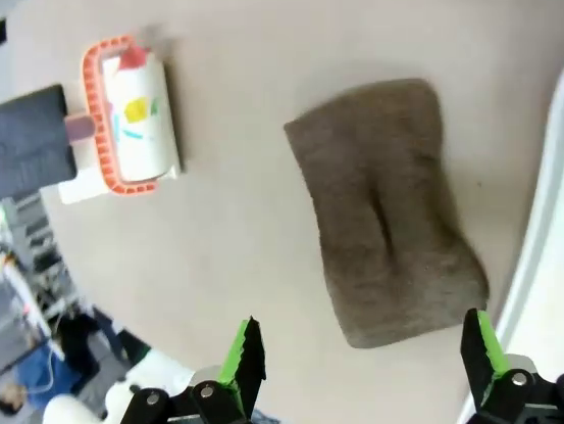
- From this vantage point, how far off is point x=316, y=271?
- It's about 29.8 centimeters away.
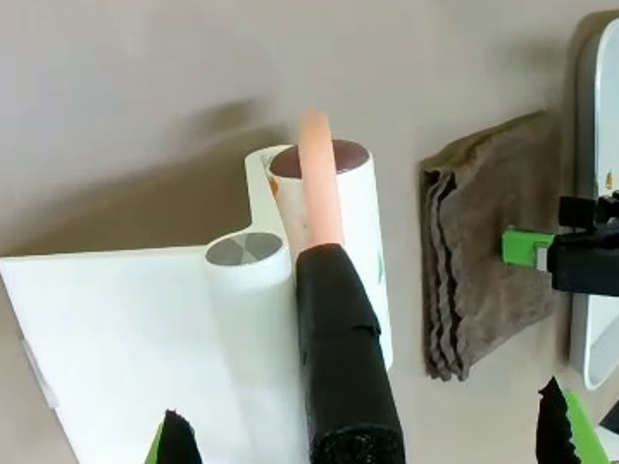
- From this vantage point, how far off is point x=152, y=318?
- It's about 20.1 centimeters away.
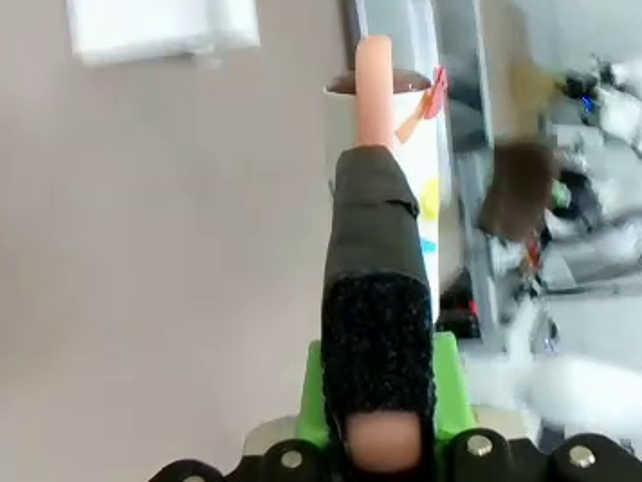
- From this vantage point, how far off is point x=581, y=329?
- It's about 392.9 centimeters away.
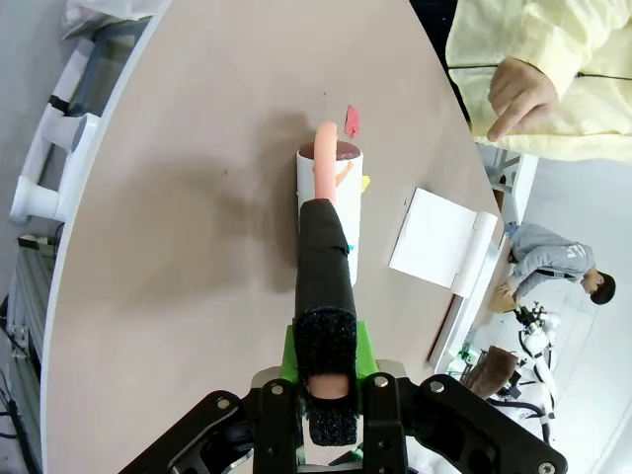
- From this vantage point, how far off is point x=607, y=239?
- It's about 323.2 centimeters away.
